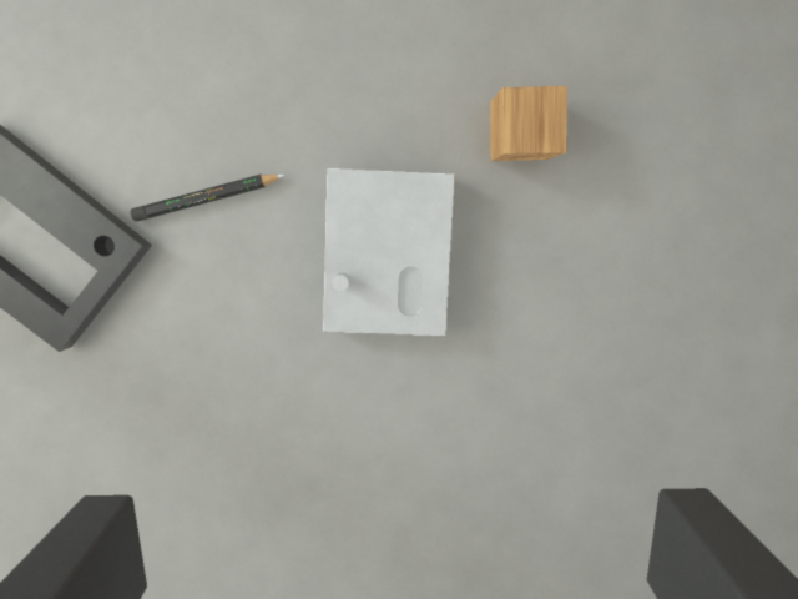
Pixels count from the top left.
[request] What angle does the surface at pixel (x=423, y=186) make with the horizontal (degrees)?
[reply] 0 degrees.
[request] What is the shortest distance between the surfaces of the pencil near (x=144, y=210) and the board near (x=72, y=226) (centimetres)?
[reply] 0.7 cm.
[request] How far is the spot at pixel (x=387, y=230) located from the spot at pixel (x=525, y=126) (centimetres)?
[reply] 11.3 cm.
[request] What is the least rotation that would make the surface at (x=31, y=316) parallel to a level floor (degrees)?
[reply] 0 degrees.
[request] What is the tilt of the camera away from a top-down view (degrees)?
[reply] 8 degrees.
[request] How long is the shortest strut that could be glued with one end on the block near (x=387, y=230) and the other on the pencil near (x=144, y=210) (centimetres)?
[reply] 3.2 cm.
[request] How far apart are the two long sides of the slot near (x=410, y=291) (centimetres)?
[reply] 1.7 cm.
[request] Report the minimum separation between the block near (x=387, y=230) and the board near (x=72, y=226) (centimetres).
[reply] 12.7 cm.
